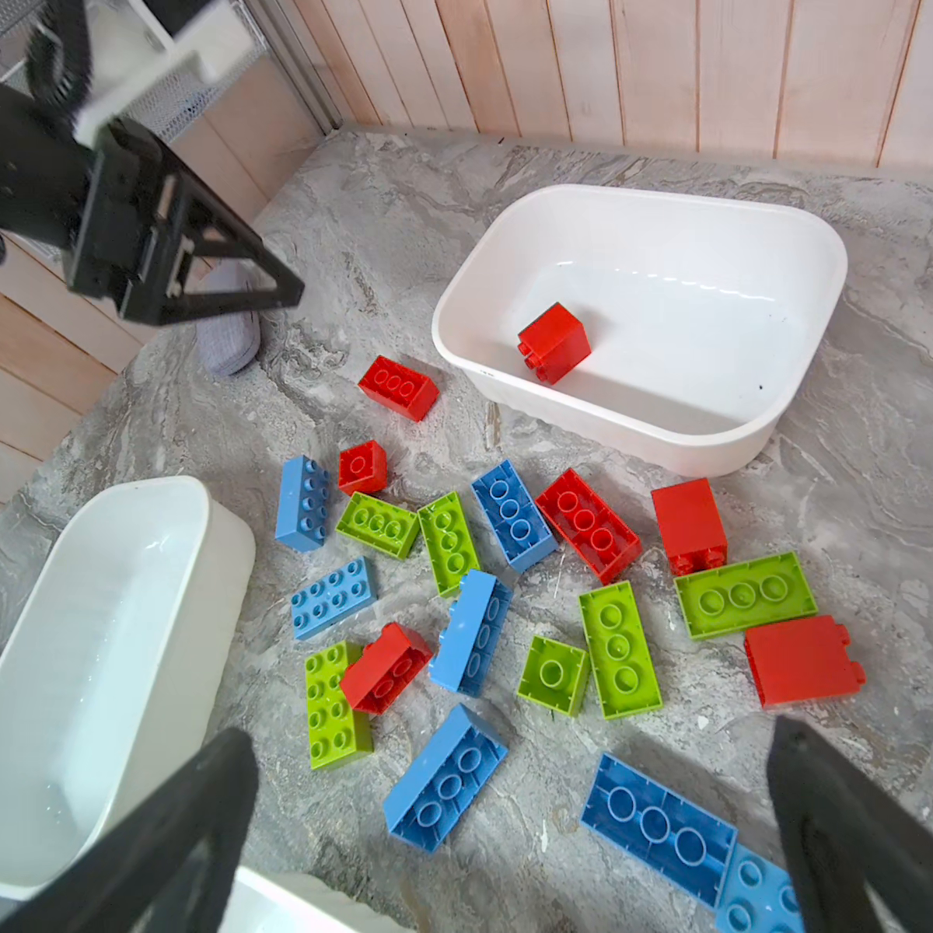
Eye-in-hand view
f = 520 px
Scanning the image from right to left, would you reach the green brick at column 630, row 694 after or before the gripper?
before
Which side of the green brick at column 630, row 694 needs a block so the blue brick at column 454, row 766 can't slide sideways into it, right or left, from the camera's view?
left
